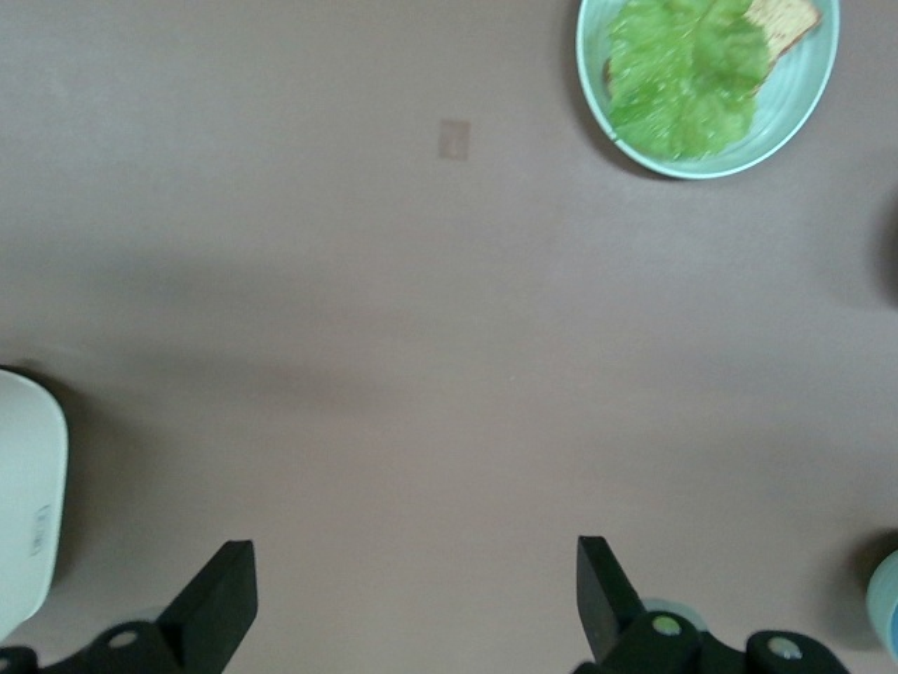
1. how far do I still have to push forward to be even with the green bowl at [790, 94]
11 inches
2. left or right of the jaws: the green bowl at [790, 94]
right
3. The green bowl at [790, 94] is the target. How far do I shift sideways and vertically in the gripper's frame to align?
right by 11 inches and up by 9 inches
